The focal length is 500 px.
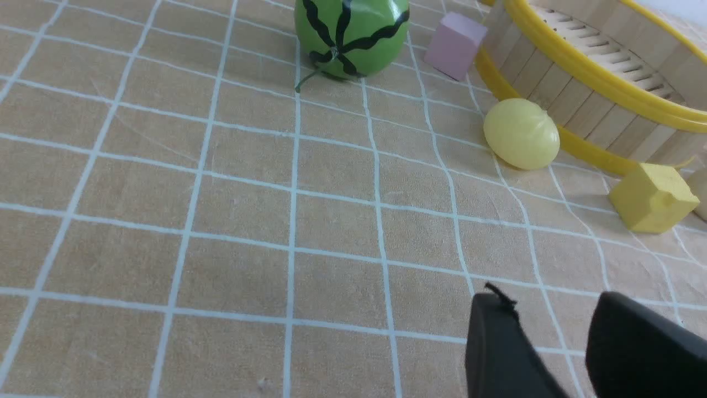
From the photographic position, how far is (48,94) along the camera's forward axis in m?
0.248

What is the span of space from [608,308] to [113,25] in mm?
305

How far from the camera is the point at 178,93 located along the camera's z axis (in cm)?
28.1

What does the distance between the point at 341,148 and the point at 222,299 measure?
12.6cm

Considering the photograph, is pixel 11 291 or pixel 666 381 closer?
pixel 666 381

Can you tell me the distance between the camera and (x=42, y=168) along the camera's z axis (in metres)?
0.219

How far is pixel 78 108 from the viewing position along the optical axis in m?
0.248

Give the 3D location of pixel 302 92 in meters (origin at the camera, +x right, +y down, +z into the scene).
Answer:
(-0.035, -0.072, 0.321)

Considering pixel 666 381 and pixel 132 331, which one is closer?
pixel 666 381

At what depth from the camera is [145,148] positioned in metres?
0.247

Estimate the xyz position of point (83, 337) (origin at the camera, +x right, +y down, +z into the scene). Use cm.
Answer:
(-9.8, 4.7, 18.0)

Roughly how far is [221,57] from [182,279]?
165 millimetres

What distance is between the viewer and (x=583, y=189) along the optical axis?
364mm

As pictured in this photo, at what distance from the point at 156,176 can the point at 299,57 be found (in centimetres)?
15.2

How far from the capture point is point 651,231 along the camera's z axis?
355 mm

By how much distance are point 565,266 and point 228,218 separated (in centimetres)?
19.8

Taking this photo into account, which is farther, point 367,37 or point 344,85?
point 344,85

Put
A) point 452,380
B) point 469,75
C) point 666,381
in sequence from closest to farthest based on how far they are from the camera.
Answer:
point 666,381 → point 452,380 → point 469,75

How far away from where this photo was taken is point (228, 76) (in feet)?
1.005

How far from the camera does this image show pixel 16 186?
0.209 m

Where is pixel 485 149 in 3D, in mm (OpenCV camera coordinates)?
(91, -39, 352)

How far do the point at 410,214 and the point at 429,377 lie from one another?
0.311ft

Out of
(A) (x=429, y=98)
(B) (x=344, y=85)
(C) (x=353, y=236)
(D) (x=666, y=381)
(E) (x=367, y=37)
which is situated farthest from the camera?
(A) (x=429, y=98)
